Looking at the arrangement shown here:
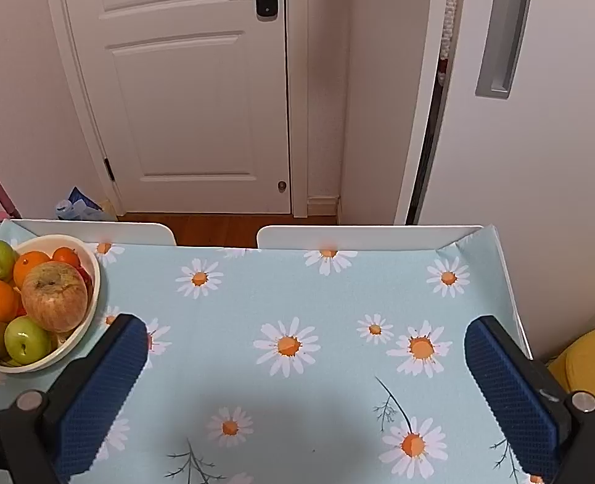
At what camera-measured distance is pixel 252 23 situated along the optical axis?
1.012m

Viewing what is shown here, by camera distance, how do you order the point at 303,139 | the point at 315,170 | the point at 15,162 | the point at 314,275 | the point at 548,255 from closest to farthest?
the point at 314,275, the point at 548,255, the point at 15,162, the point at 303,139, the point at 315,170

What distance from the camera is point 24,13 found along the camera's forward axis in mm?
789

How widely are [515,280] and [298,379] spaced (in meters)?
0.508

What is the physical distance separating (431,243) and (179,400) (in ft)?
1.076

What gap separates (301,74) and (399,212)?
81.1 cm

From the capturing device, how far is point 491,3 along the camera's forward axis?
0.293 metres

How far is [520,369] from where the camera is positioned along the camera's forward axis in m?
0.079

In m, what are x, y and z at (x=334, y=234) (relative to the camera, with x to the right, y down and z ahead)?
(0.042, -0.009, 0.430)

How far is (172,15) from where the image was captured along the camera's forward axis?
0.984 m

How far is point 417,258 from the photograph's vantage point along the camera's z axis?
1.432 feet

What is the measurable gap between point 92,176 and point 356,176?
109.7 centimetres

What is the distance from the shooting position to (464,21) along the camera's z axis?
0.312m

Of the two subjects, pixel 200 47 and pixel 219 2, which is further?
pixel 200 47

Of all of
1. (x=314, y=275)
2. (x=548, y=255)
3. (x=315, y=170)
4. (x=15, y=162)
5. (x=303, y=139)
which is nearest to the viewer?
(x=314, y=275)

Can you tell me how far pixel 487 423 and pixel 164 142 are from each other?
4.460 ft

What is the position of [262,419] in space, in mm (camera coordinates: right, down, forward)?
(-31, 159, 312)

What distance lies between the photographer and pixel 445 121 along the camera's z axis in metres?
0.401

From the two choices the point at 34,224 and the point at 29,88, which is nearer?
the point at 34,224

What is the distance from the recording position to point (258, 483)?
0.887 ft

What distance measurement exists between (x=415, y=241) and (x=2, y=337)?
481mm

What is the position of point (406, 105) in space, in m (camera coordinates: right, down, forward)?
(0.134, -0.167, 0.433)

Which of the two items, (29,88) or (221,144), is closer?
(29,88)
